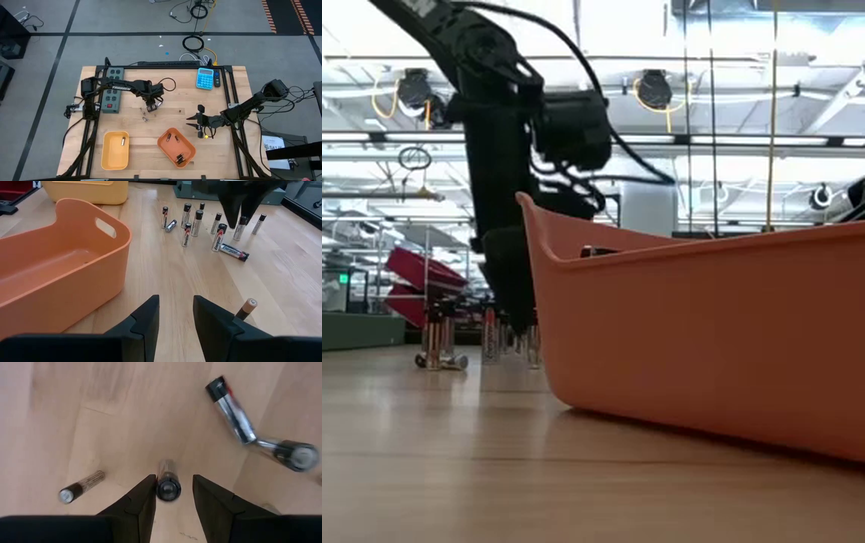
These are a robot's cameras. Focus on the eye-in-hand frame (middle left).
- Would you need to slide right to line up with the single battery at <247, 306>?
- yes
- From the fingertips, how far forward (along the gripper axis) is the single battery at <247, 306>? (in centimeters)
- approximately 4.9cm
